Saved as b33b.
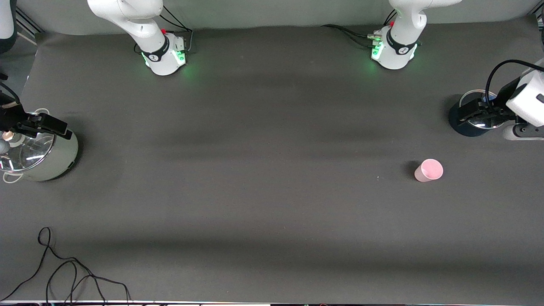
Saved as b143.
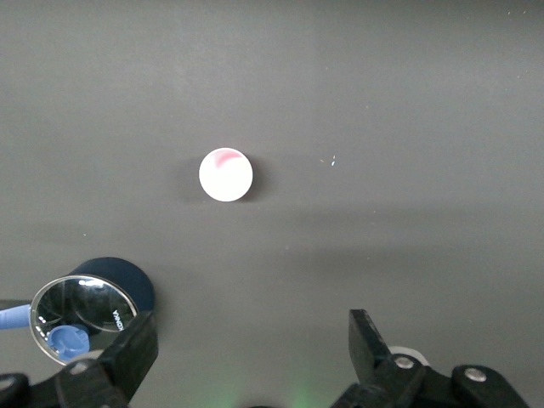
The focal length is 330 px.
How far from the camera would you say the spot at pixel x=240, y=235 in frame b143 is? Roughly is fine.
0.58m

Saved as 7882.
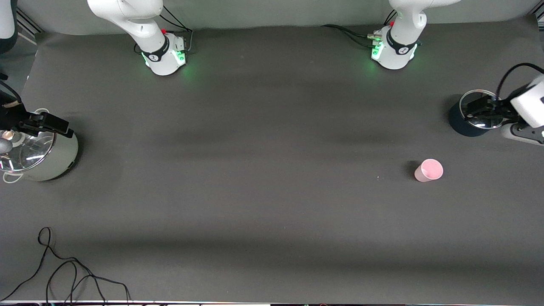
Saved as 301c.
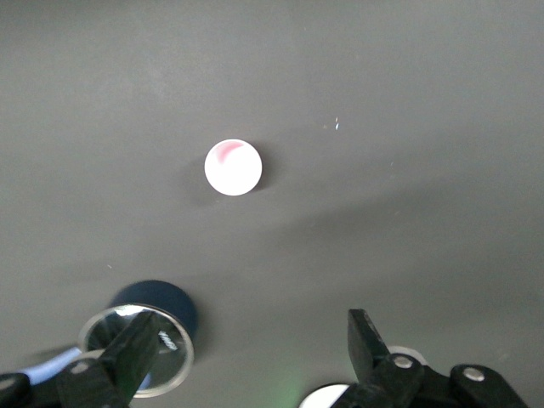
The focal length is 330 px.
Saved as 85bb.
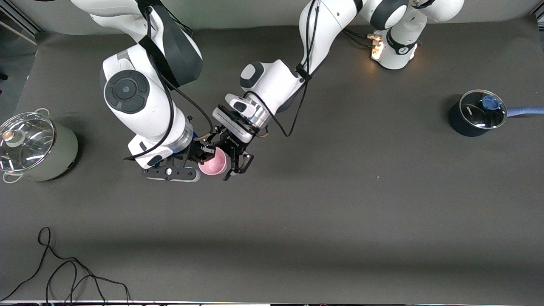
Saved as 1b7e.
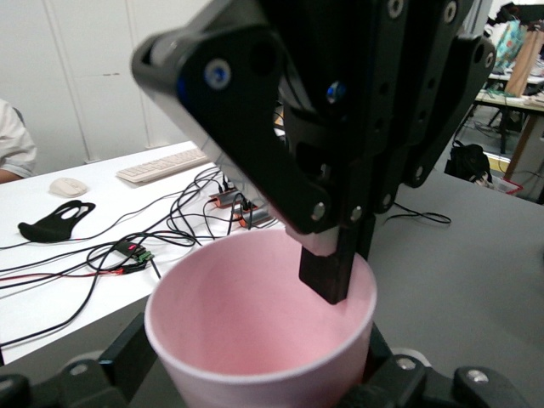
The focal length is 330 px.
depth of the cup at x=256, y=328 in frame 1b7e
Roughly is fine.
0.17m

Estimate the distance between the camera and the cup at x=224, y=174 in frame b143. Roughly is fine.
0.52m

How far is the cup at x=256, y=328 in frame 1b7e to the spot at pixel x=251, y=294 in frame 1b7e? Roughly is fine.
0.02m

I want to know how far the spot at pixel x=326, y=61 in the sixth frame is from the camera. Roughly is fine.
0.09m

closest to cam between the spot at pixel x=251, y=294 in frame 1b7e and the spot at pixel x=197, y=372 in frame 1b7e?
the spot at pixel x=197, y=372 in frame 1b7e

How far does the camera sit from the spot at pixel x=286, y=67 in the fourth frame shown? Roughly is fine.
0.49m

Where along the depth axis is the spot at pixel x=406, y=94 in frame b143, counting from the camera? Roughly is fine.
0.53m

